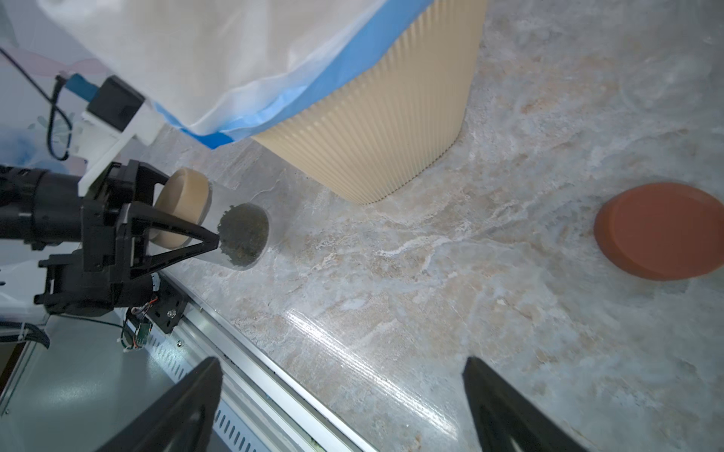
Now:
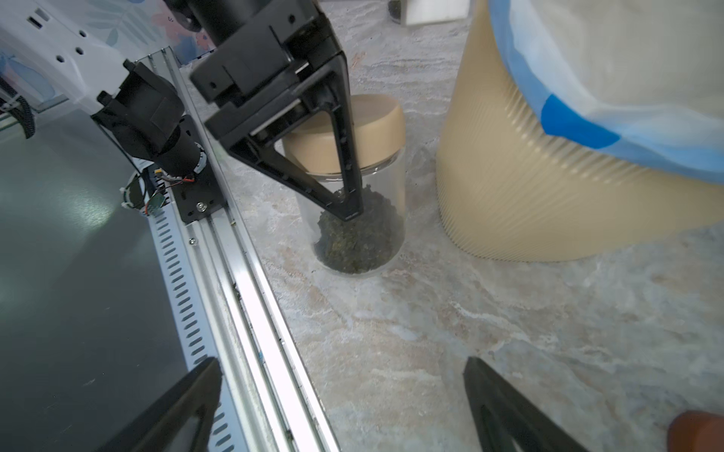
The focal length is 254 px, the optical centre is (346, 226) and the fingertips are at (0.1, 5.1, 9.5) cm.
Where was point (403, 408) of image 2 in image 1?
[381, 363]
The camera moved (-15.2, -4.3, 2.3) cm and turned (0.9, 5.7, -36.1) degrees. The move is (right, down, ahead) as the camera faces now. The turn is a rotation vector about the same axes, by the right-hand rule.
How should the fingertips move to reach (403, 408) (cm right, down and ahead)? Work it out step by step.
Same point in image 1: (381, 363)
Lens distortion: small
Without the rotation = (381, 363) rotated by (-0.9, -5.7, 36.1) degrees = (268, 356)
Shift in x = 268 - 403 = -135 px
Pixels from centre = 268 - 346 = -78 px
Depth = (focal length * move right - pixels from centre * move ahead) / shift = (254 * (-15.2) - (-78) * 2.3) / (-135) = (-3860.8 - (-179.4)) / (-135) = -3681.4 / (-135) = 27.3 cm
Right of the camera ≈ 6.2 cm
Down from the camera ≈ 18.3 cm
Offset = (right, down, depth) - fingertips = (6.2, 18.3, 27.3) - (0.1, 5.1, 9.5) = (6.1, 13.2, 17.8) cm
Is that point where the fingertips would close? no
